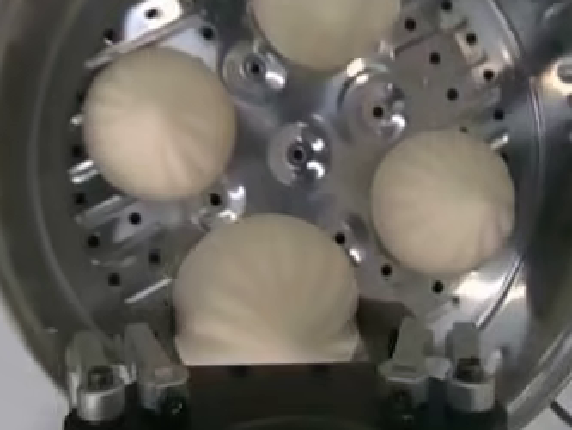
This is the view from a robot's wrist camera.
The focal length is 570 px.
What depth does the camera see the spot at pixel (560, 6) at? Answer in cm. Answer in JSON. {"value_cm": 27.1}
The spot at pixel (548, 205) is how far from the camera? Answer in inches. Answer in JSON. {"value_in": 11.6}
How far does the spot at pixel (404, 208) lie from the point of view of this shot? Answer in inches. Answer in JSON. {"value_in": 11.3}
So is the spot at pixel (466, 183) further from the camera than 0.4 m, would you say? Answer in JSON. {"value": false}
